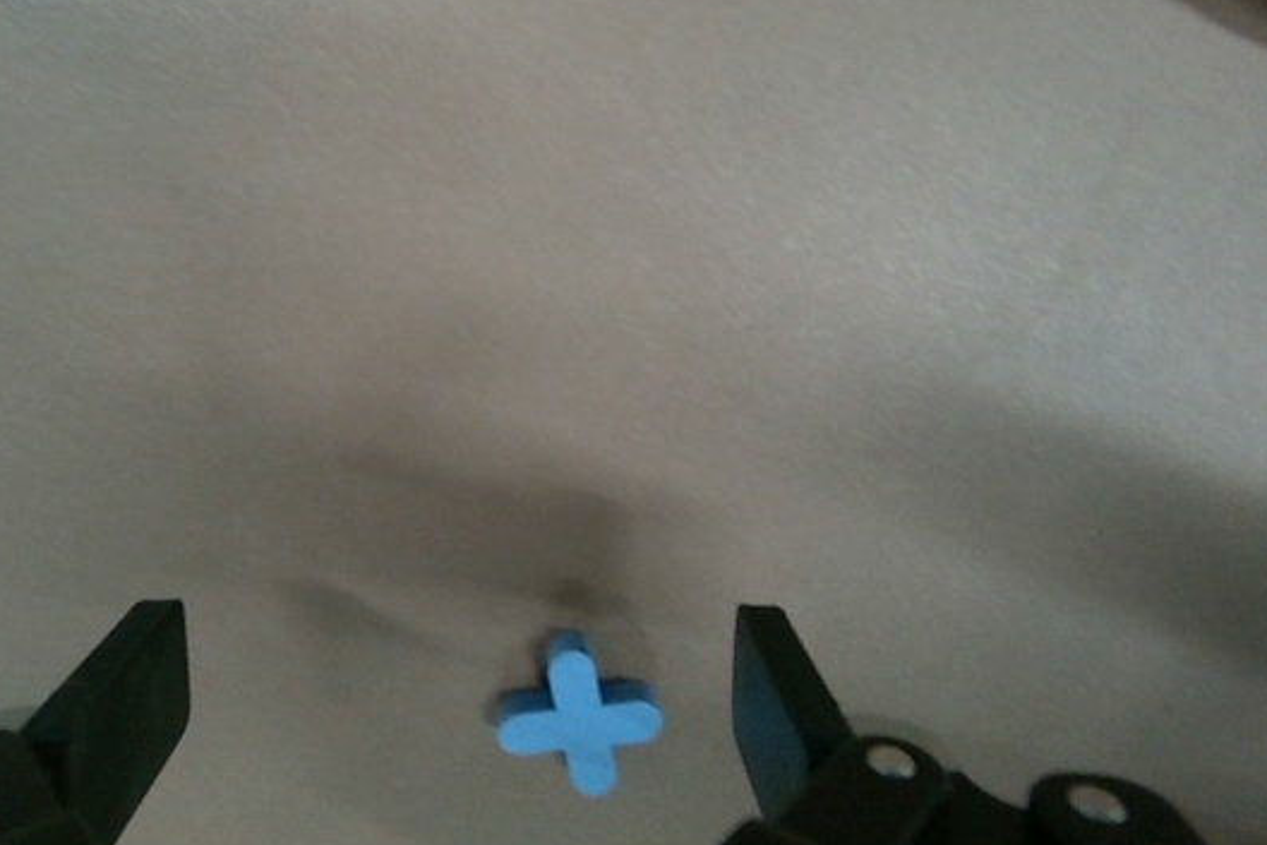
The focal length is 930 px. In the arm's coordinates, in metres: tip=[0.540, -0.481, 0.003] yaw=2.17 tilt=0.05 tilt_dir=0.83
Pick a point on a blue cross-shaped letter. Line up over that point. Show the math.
Blue cross-shaped letter: at (589, 716)
Where the gripper would land: (463, 628)
Gap right in the picture ≈ 0.023 m
Gap up in the picture ≈ -0.014 m
Picture right, in the arm's axes = (cos(yaw), sin(yaw)) = (cos(2.17), sin(2.17)) = (-0.564, 0.826)
Picture up, in the arm's axes = (-sin(yaw), cos(yaw)) = (-0.826, -0.564)
Move = gap right * picture right + gap up * picture up = 0.023 * (-0.564, 0.826) + (-0.014) * (-0.826, -0.564) = (-0.001, 0.027) m
Goal = tip + move = (0.540, -0.481) + (-0.001, 0.027) = (0.539, -0.454) m
Distance to move = sqrt((-0.001)^2 + 0.027^2) = 0.027 m
Lined up before the move (within 0.02 m)? 0.027 >= 0.02, so no
